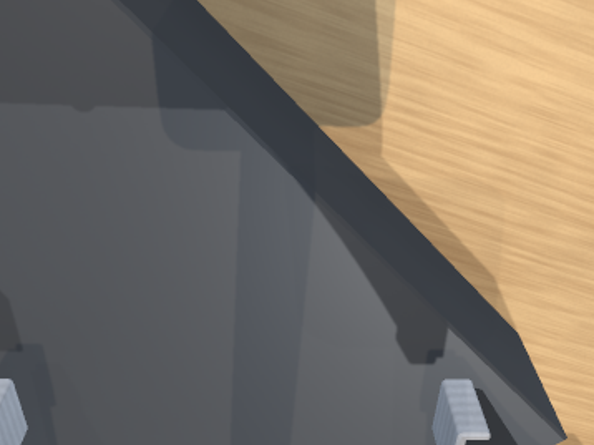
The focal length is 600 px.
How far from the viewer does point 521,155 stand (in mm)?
161

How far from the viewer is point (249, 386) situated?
14.8 centimetres

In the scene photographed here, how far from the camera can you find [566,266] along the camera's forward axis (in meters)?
0.18

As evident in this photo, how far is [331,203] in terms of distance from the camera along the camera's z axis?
124mm

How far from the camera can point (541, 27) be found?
143mm

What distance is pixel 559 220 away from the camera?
0.17 metres

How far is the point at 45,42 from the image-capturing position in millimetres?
104

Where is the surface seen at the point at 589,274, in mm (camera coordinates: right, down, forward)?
(87, 15, 181)

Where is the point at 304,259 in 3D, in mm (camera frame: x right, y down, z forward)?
(2, 8, 129)

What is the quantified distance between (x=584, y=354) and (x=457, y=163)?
85mm

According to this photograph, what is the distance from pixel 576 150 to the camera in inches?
6.30

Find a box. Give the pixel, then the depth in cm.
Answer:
[138,258], 12.8 cm
